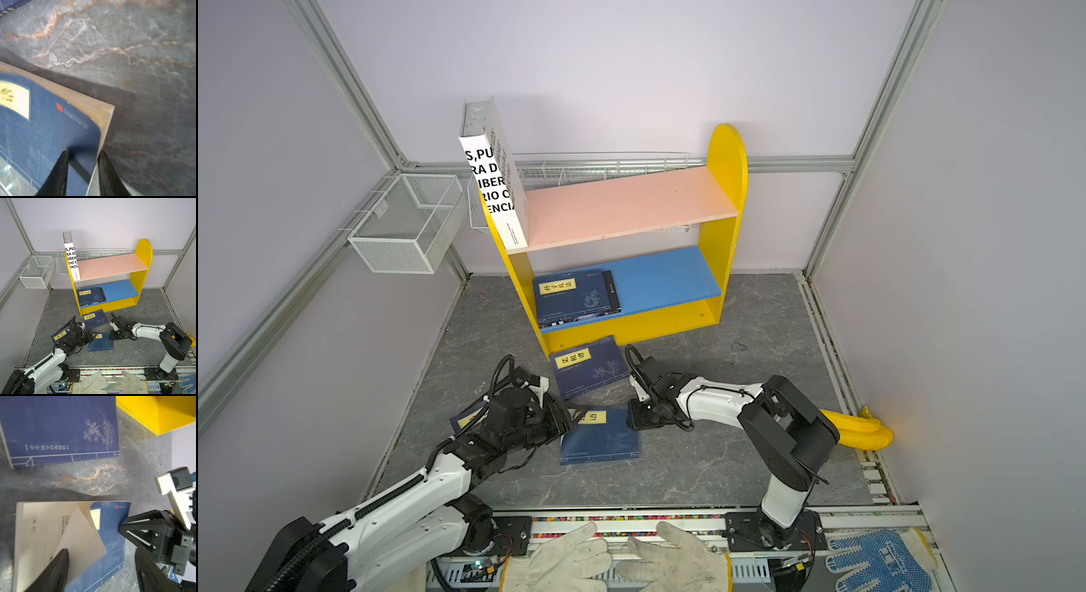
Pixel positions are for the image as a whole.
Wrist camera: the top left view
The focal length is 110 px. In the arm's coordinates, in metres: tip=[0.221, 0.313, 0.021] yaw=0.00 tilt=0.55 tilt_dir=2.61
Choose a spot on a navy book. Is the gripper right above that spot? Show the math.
Navy book: pixel (34, 135)
Spot straight below the gripper: (81, 157)
Gap right in the image: about -0.051 m
Gap up in the image: about 0.007 m
Image right, in the arm's axes = (cos(yaw), sin(yaw)) = (cos(0.00), sin(0.00)) = (1.000, 0.000)
Image up, in the arm's axes = (-sin(yaw), cos(yaw)) = (0.000, 1.000)
Move = gap right * image right + gap up * image up = -0.051 * (1.000, 0.000) + 0.007 * (0.000, 1.000) = (-0.051, 0.007) m
Goal = tip + move = (0.221, 0.313) + (-0.051, 0.007) = (0.170, 0.320) m
Distance to move = sqrt((-0.051)^2 + 0.007^2) = 0.051 m
Lined up (within 0.02 m)? 0.051 >= 0.02, so no
